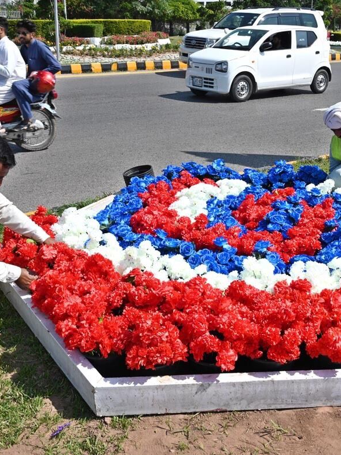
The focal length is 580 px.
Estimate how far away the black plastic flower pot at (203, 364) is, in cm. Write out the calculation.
Edge pixels: (190, 368), (220, 368)
Actual size ≈ 16.1 cm
Size in pixels = 220 - 190 = 30 px
Depth = focal length · actual size / size in pixels = 580 · 16.1 / 30 = 311.3 cm
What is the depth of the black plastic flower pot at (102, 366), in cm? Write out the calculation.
Edge pixels: (85, 358), (124, 358)
Actual size ≈ 21.2 cm
Size in pixels = 124 - 85 = 39 px
Depth = focal length · actual size / size in pixels = 580 · 21.2 / 39 = 315.3 cm
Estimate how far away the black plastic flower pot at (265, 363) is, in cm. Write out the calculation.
Edge pixels: (236, 364), (293, 364)
Actual size ≈ 31.3 cm
Size in pixels = 293 - 236 = 57 px
Depth = focal length · actual size / size in pixels = 580 · 31.3 / 57 = 318.5 cm
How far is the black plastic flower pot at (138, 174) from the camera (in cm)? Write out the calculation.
Edge pixels: (123, 178), (152, 167)
Actual size ≈ 32.0 cm
Size in pixels = √((152 - 123)² + (178 - 167)²) = 31 px
Depth = focal length · actual size / size in pixels = 580 · 32.0 / 31 = 598.7 cm
